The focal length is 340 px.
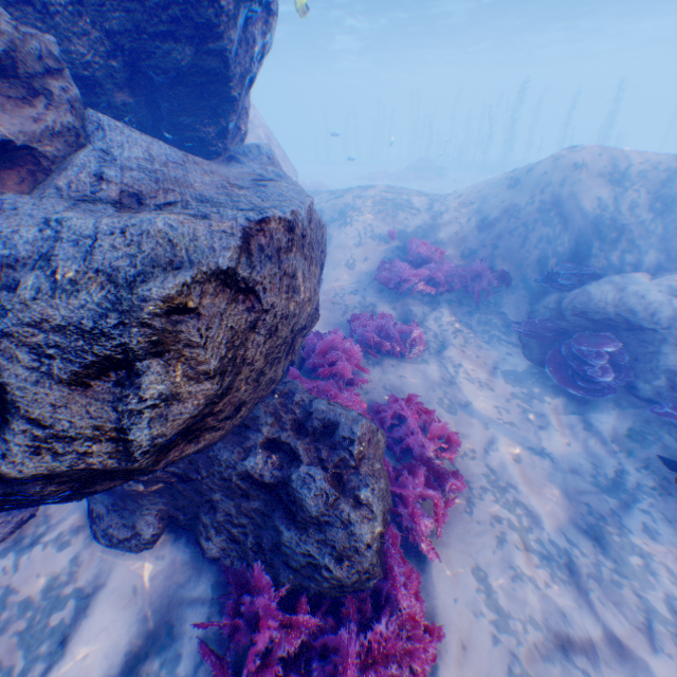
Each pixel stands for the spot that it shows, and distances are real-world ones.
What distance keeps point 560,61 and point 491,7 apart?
34966 mm

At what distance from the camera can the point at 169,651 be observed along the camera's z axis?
9.98ft

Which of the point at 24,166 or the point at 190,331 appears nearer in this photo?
the point at 190,331

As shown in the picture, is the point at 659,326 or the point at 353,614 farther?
the point at 659,326

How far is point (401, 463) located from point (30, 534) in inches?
174

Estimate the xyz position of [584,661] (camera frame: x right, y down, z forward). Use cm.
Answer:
(242, 318, 334)

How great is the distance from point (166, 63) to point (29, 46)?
197cm

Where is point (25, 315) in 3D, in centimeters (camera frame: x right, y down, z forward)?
(-191, -14, 207)

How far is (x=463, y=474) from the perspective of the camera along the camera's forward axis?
198 inches

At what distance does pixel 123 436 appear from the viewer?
2.18 m

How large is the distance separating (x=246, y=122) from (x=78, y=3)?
11.3 feet

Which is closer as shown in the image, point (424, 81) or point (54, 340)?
point (54, 340)

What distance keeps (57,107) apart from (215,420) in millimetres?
3881

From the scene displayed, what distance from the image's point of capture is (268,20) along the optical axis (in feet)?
18.1

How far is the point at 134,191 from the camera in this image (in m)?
3.47

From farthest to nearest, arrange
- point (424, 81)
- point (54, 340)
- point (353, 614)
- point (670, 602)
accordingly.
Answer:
1. point (424, 81)
2. point (670, 602)
3. point (353, 614)
4. point (54, 340)

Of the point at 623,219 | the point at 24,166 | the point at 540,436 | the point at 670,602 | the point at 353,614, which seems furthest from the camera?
the point at 623,219

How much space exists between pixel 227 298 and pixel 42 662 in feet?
11.7

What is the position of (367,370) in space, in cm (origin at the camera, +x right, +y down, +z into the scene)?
(55, 61, 641)

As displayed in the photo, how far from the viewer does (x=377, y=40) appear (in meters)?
37.4

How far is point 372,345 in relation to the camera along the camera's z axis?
285 inches

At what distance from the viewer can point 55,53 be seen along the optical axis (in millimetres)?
3701

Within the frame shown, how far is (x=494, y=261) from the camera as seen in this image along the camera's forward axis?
964 centimetres
